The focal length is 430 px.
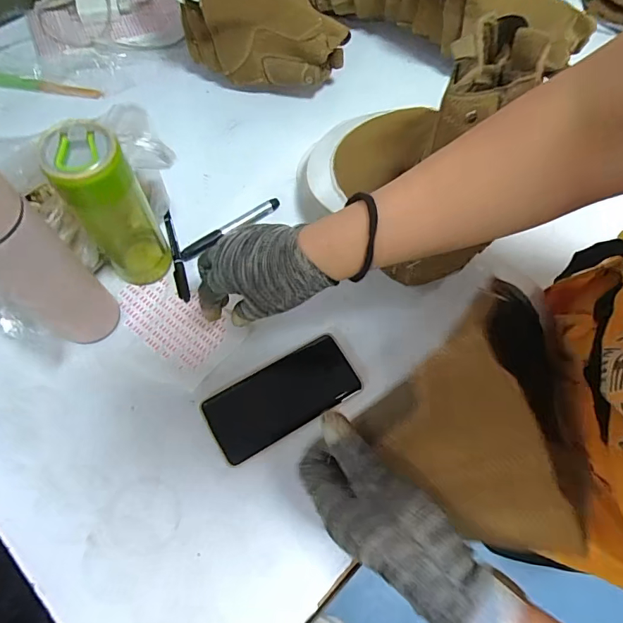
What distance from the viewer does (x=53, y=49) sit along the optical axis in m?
0.634

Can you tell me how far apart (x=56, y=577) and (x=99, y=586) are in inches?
1.55

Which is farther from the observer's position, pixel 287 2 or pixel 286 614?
pixel 287 2

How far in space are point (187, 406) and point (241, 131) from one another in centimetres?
39.5

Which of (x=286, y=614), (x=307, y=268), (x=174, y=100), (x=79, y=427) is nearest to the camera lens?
(x=307, y=268)

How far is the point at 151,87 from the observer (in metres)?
0.628

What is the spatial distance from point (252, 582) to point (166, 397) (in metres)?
0.196

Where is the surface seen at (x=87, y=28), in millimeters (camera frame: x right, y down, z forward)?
(-341, -431, 653)

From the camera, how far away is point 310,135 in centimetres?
63.5

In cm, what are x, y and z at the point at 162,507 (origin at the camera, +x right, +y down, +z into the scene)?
(-14.6, 19.2, 41.9)

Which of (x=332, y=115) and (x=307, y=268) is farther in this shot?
(x=332, y=115)

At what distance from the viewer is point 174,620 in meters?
0.385

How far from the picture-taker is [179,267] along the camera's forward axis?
0.506 metres

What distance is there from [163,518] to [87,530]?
0.070 meters

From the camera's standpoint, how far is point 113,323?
0.479 metres

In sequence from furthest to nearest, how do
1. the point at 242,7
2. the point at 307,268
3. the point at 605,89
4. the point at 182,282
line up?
the point at 242,7
the point at 182,282
the point at 307,268
the point at 605,89

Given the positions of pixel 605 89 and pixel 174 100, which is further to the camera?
pixel 174 100

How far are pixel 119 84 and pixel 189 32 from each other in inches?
5.05

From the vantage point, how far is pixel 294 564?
1.336ft

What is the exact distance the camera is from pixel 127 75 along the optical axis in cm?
62.7

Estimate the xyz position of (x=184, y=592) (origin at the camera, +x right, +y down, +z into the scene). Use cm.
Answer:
(-11.7, 25.8, 39.3)

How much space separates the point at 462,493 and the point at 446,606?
6.3cm

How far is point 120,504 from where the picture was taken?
41.6cm
